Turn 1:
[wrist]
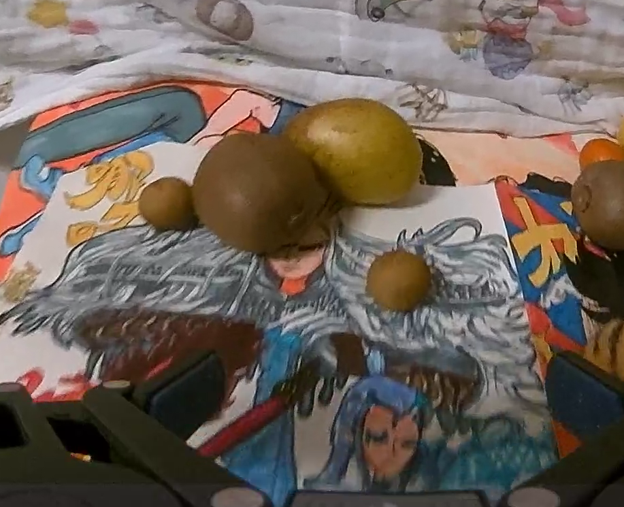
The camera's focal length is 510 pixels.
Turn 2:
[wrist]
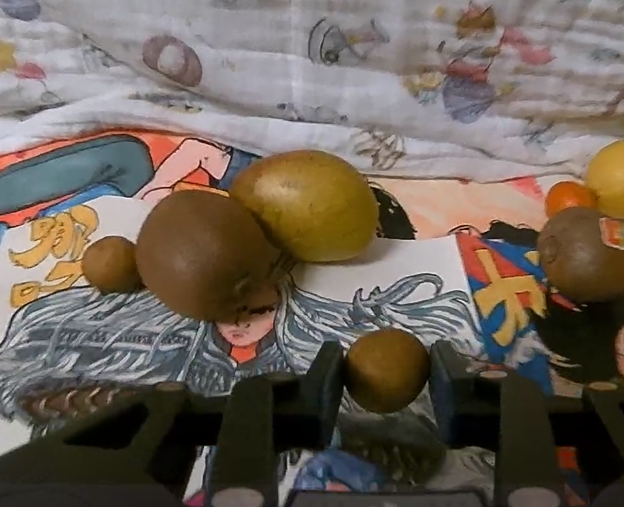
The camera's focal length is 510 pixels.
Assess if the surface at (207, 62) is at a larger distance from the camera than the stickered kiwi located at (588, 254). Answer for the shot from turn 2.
yes
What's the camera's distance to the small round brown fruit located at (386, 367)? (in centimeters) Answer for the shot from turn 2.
The camera is separated from the small round brown fruit located at (386, 367) by 13.8 cm.
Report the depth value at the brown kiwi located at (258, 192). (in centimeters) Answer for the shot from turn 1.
The camera's distance to the brown kiwi located at (258, 192) comes out to 22.0 cm.
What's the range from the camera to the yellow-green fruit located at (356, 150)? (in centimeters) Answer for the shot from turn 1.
The distance between the lens and the yellow-green fruit located at (356, 150) is 24.2 cm.
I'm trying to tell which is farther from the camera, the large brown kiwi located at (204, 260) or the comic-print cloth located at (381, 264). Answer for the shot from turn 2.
Of the large brown kiwi located at (204, 260) and the comic-print cloth located at (381, 264), the one with the larger depth is the comic-print cloth.
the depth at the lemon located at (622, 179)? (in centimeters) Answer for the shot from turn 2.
The lemon located at (622, 179) is at a depth of 29.0 cm.
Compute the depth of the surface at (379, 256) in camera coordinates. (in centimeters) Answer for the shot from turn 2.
The surface at (379, 256) lies at roughly 26.9 cm from the camera.
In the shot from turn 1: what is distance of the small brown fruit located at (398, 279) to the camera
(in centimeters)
The small brown fruit located at (398, 279) is at a depth of 21.3 cm.
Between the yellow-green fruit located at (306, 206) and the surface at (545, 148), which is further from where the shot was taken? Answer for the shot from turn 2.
Measured from the camera, the farther of the surface at (545, 148) and the yellow-green fruit located at (306, 206) is the surface at (545, 148).
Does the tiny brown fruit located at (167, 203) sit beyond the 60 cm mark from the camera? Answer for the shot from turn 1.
no
